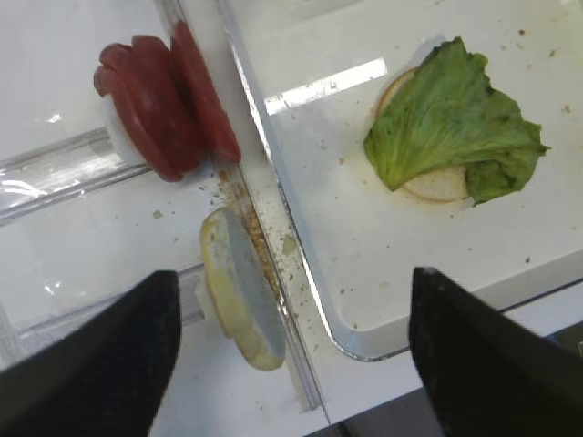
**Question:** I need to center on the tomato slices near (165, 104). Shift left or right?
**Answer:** left

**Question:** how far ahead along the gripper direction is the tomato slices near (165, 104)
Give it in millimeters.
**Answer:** about 135 mm

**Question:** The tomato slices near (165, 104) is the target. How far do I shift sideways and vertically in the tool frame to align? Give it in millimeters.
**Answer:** 67 mm to the left, 30 mm up

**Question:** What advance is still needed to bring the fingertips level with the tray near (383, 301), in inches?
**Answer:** about 6.0 in

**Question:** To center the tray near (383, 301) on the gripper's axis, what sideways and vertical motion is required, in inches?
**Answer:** 2.4 in to the right, 4.2 in down

